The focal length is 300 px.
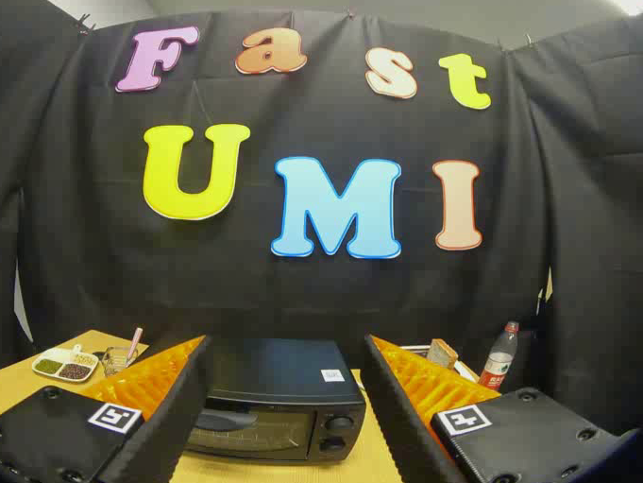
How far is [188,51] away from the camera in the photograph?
0.698 metres

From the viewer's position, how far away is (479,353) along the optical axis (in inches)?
33.59

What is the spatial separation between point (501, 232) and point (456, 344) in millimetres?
421

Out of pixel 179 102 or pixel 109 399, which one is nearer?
pixel 109 399

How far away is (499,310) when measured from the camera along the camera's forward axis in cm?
85.2

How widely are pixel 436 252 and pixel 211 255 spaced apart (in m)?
0.611

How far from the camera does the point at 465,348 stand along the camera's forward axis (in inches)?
33.29

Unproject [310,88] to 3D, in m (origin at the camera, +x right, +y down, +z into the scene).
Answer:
(-0.025, -0.488, 0.751)

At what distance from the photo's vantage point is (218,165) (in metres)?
0.732

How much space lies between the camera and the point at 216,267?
2.463 feet

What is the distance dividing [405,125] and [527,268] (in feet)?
2.229

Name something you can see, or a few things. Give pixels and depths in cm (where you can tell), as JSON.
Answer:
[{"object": "black toaster oven", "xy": [279, 404], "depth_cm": 33.4}, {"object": "red-labelled bottle", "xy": [499, 355], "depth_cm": 59.9}, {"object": "white divided dish", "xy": [65, 365], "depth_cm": 44.8}, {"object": "pink stick", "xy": [137, 336]}]

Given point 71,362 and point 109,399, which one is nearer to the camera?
point 109,399

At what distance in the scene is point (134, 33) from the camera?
2.162 feet

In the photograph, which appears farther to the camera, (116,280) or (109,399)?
(116,280)

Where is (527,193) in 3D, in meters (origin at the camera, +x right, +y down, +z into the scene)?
(0.695, -0.162, 0.834)

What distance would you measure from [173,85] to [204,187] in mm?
387

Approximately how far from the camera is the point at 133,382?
8.6cm
